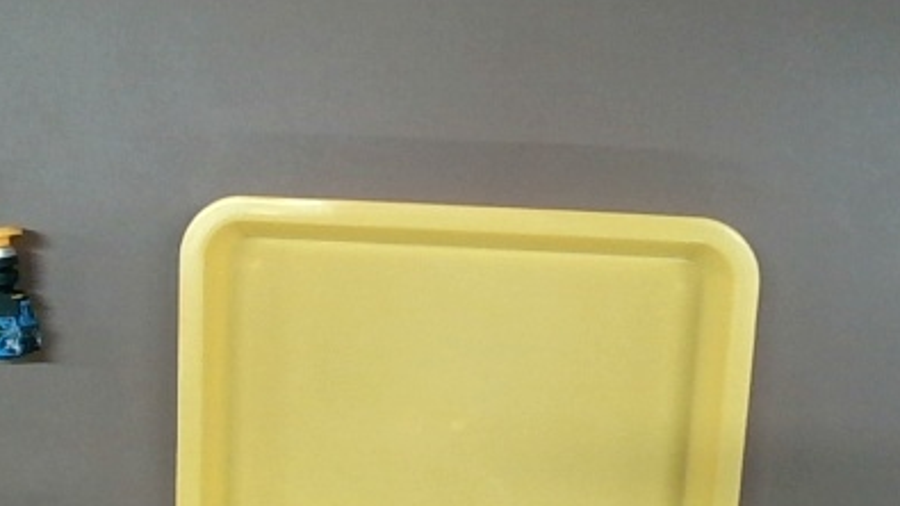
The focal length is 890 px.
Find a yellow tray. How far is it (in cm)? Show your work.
Location: (465, 418)
Edge pixels: (180, 412), (744, 441)
Span in the image = sqrt((744 - 180)^2 + (441 - 412)^2) = 565 px
Actual span: about 33.4 cm
Distance = focal length * actual span / span in the image = 890 * 33.4 / 565 = 52.6 cm
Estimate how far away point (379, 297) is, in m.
0.54
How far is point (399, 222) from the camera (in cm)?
50.7
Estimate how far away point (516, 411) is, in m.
0.54
